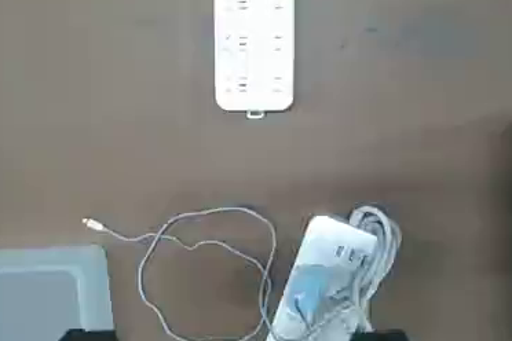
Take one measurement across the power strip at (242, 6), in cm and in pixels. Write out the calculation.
Physical span ≈ 8.0 cm
Endpoints: (215, 6), (293, 6)
Apparent span = 293 − 215 = 78 px
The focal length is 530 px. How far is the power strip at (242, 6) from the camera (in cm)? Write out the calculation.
Distance = focal length × physical span ÷ apparent span = 530 × 8.0 ÷ 78 = 54.4 cm
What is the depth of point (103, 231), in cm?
60.8
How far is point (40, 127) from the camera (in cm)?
58.9
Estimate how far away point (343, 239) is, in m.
0.566
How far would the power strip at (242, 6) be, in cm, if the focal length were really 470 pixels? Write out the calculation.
Distance = focal length × physical span ÷ apparent span = 470 × 8.0 ÷ 78 = 48.2 cm
